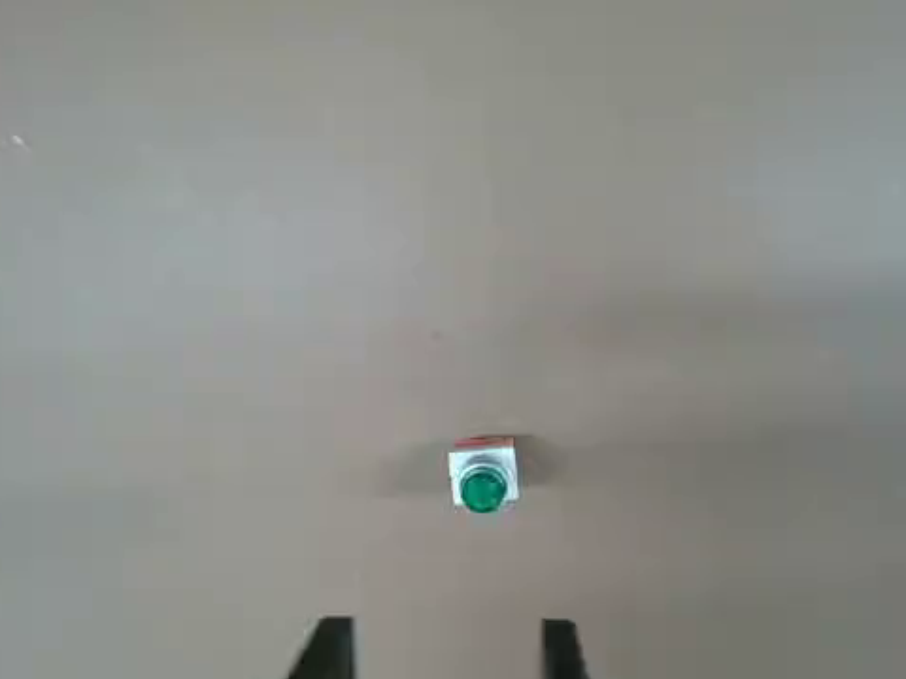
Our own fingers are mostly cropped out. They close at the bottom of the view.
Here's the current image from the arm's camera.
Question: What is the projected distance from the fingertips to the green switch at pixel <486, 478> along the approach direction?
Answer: 0.235 meters or so.

